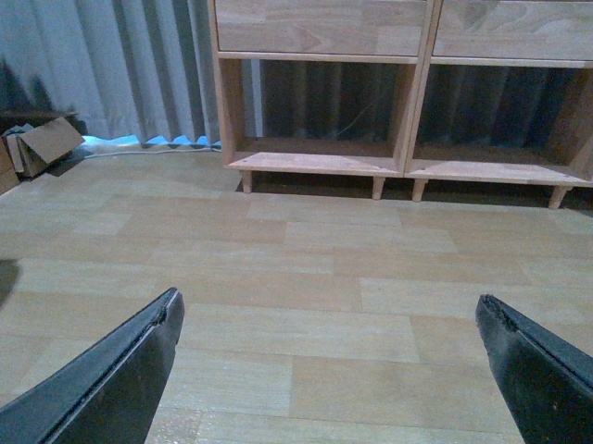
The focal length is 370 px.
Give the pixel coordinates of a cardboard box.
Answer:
(42, 149)

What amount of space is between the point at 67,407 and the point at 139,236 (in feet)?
3.558

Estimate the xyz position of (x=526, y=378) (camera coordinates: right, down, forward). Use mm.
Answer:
(51, 34, 82)

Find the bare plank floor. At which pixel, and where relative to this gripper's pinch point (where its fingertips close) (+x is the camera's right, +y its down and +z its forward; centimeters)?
(306, 268), offset (1.7, 8.6, 84.6)

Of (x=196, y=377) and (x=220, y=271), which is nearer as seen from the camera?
(x=196, y=377)

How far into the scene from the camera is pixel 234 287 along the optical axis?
88.6 cm

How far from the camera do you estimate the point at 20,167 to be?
1.323 metres

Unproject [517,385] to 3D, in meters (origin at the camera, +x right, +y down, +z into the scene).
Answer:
(0.051, 0.036, 0.084)

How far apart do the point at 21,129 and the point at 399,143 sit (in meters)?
1.384

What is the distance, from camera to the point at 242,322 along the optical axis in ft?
2.605

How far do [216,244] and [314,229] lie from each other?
29.0cm

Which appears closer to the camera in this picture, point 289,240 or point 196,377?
point 196,377

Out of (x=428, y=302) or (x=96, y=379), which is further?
(x=428, y=302)

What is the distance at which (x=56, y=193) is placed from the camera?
1288 millimetres

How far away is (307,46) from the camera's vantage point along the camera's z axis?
1003 millimetres

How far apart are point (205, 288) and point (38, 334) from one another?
34.6 centimetres

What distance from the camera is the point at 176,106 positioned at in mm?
1531

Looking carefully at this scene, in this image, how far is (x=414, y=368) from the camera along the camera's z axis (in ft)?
2.300

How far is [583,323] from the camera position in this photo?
0.799 m
